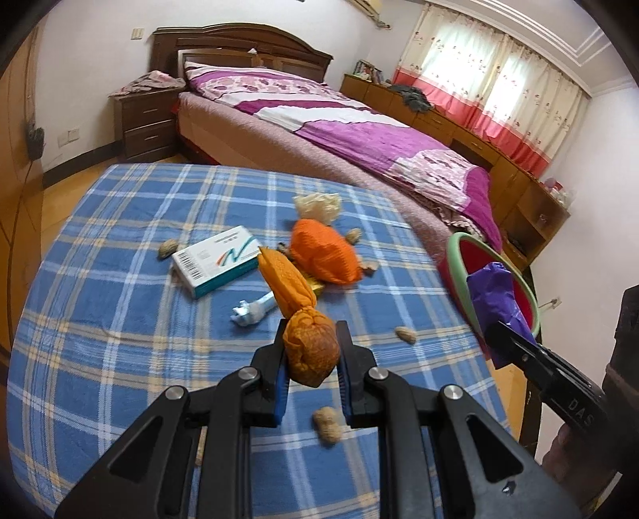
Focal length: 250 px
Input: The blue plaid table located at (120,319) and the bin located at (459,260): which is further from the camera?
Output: The bin.
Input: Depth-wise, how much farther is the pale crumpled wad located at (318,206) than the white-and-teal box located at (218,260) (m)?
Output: 0.082 meters.
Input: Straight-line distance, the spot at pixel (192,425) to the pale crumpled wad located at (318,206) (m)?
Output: 0.286 meters.
